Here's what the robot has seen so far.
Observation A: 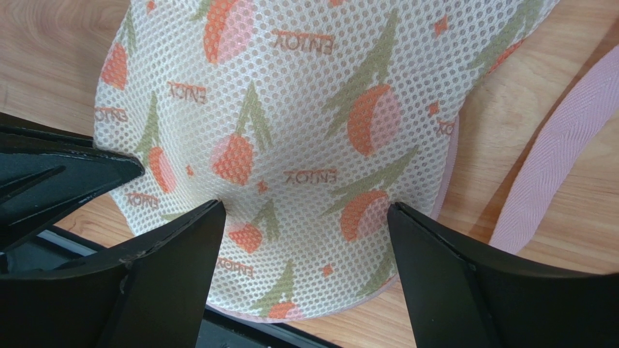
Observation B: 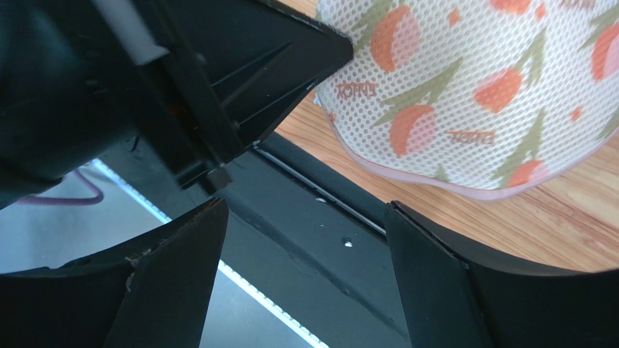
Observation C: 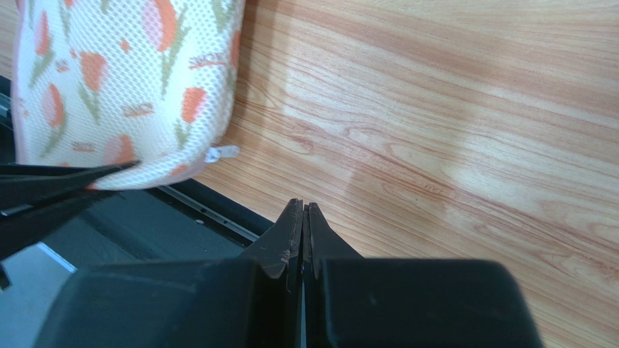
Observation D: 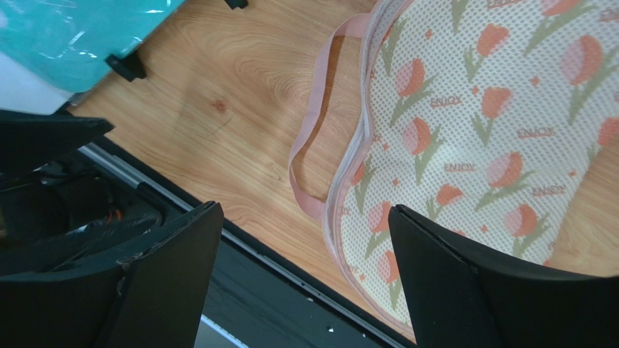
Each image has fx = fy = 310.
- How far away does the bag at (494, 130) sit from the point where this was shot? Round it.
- 23 cm
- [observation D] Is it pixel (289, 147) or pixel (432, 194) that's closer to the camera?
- pixel (432, 194)
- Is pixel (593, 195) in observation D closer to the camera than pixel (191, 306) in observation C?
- no
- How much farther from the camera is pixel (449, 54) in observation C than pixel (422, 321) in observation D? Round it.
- 4 cm
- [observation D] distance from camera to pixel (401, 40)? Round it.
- 24 cm
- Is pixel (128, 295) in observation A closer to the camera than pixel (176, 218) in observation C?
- yes
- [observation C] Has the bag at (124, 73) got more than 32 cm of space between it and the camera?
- no
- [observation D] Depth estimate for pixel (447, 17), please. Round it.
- 23 cm
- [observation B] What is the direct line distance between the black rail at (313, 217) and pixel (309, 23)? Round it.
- 18 cm
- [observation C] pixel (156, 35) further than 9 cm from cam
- yes
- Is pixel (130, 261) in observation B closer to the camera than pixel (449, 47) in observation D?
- yes
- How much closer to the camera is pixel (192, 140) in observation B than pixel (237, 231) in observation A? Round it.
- 6 cm
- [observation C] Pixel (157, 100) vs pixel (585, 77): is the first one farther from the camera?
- yes
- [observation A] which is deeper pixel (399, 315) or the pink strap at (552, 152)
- pixel (399, 315)
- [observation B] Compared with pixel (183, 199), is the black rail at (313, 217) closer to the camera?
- yes
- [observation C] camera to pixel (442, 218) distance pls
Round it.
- 16 cm
